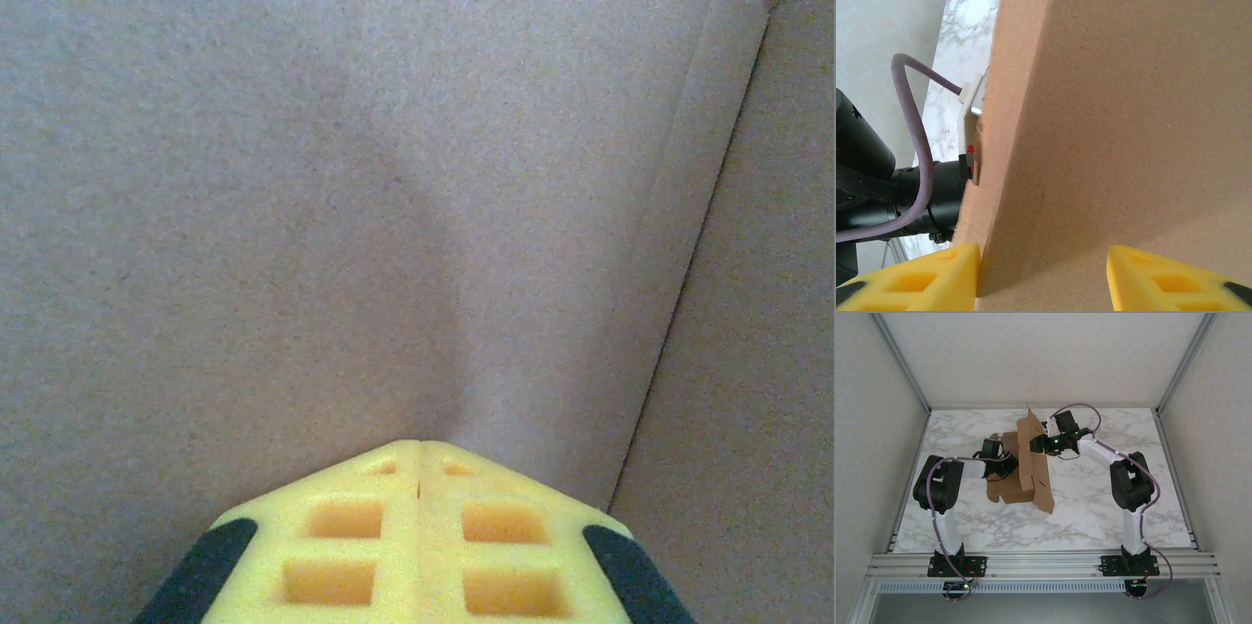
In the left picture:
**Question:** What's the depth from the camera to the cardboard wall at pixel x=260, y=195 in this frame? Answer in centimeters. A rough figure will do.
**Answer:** 6 centimeters

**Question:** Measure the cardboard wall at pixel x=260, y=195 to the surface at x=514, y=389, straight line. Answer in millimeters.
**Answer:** 74 millimeters

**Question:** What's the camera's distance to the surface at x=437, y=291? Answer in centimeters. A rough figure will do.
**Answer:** 9 centimeters

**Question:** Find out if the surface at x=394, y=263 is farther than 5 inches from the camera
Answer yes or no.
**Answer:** no

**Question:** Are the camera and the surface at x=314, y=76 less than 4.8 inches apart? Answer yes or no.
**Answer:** yes

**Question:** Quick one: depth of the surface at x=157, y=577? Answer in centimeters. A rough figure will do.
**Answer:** 7 centimeters

